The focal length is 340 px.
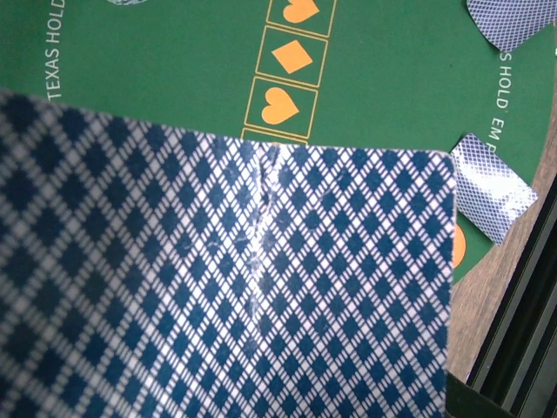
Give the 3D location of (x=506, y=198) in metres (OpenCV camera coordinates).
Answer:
(0.195, -0.011, 0.292)

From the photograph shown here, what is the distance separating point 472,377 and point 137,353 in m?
0.345

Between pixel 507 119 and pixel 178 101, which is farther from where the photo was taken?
pixel 507 119

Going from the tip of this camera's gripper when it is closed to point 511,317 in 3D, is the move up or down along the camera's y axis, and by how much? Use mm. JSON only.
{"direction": "down", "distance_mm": 61}

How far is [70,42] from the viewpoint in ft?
0.905

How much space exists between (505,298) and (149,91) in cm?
36.0

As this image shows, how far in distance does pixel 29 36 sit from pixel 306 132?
0.239 metres

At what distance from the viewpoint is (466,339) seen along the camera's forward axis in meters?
0.298

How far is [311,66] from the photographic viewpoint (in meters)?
0.291

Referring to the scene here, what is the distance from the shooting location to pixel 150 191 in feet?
0.141

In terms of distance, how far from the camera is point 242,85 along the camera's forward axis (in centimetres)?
28.6

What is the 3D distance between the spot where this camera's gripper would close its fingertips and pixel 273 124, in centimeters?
22.0

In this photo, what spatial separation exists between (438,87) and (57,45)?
324 millimetres

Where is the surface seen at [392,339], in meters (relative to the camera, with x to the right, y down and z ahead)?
(0.016, 0.018, 0.048)

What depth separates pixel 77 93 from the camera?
0.275 metres

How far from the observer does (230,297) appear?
48mm

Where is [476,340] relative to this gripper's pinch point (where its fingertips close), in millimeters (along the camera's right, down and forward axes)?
(172, 79, 204)

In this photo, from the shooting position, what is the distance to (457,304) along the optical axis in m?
0.299

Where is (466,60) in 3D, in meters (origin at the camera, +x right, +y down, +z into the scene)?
(0.165, -0.136, 0.303)

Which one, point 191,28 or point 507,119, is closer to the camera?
point 191,28

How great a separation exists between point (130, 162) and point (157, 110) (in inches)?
10.42

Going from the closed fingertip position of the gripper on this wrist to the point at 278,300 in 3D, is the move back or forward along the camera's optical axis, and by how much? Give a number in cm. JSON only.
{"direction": "back", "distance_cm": 4.6}

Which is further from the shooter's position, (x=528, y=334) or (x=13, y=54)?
(x=528, y=334)

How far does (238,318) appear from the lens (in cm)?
4.8

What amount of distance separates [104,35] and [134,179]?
0.304 metres
